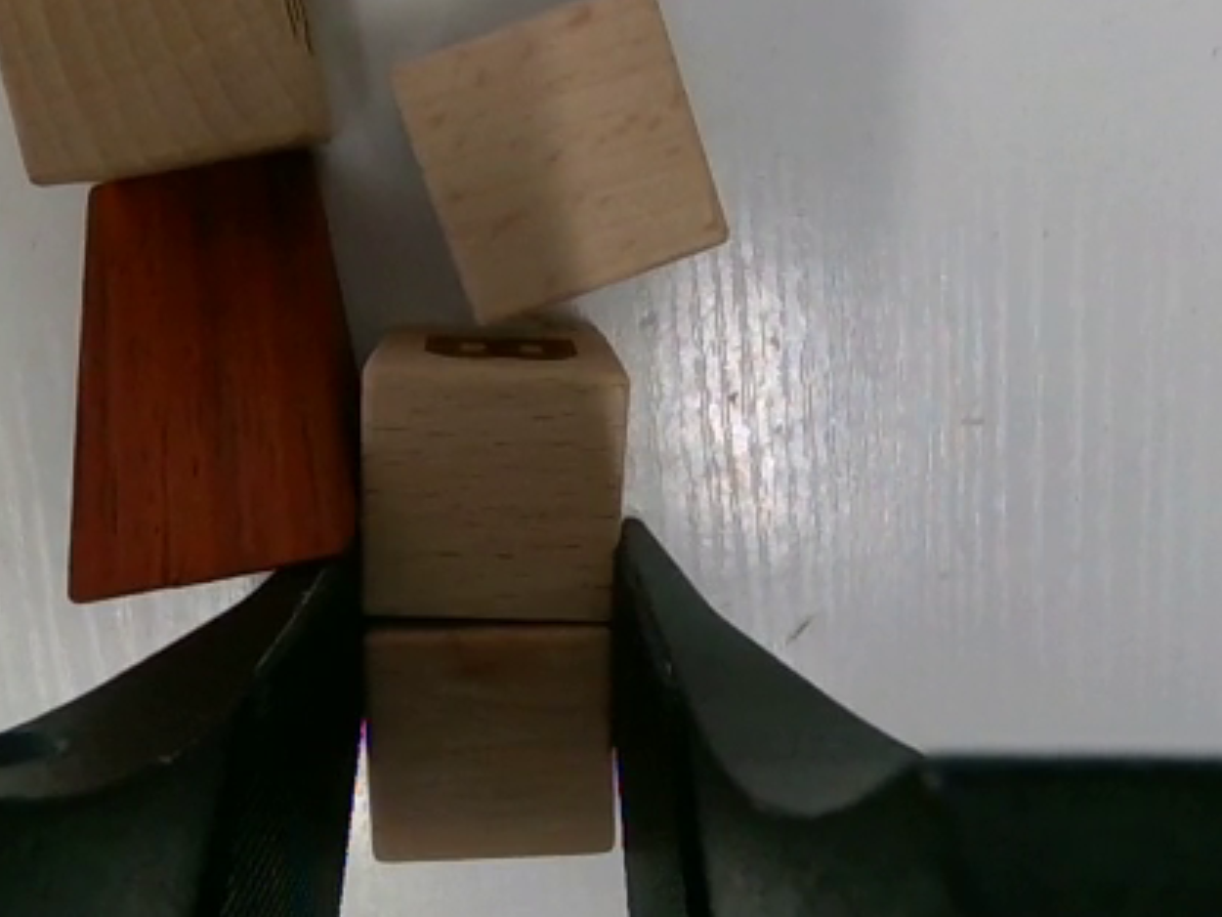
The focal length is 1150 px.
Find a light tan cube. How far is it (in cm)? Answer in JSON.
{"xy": [493, 437], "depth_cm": 13.0}
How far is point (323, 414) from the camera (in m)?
0.133
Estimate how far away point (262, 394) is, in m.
0.130
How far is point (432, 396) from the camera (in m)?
0.129
